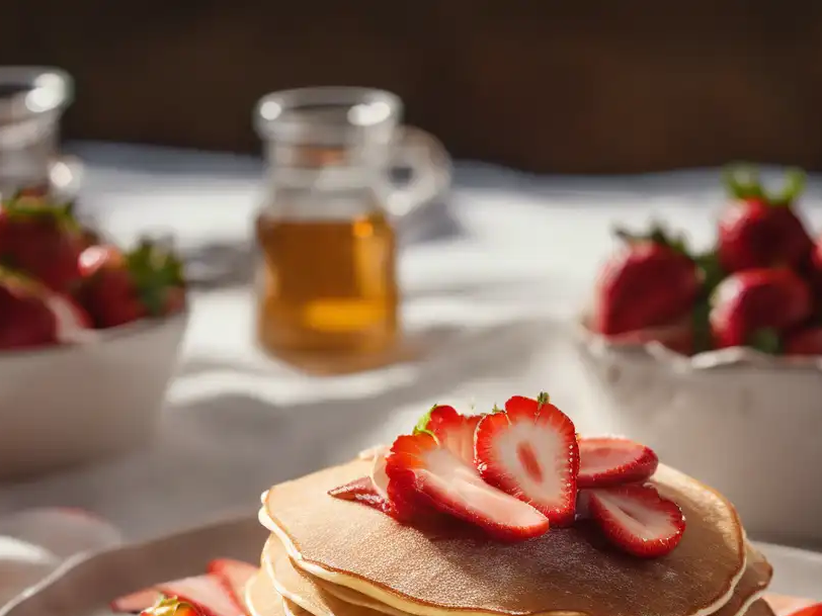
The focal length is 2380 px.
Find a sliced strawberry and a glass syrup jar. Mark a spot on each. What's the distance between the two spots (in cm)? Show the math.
Sliced strawberry: at (454, 490), depth ≈ 58.0 cm
Glass syrup jar: at (336, 217), depth ≈ 96.2 cm
Gap across the image ≈ 12.3 cm
Depth gap = 96.2 − 58.0 = 38.2 cm
Total distance = √(gap across the image² + depth gap²) = √(12.3² + 38.2²) = 40.1 cm
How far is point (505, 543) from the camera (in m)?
0.575
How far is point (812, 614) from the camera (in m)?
0.655
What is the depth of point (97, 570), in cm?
68.3
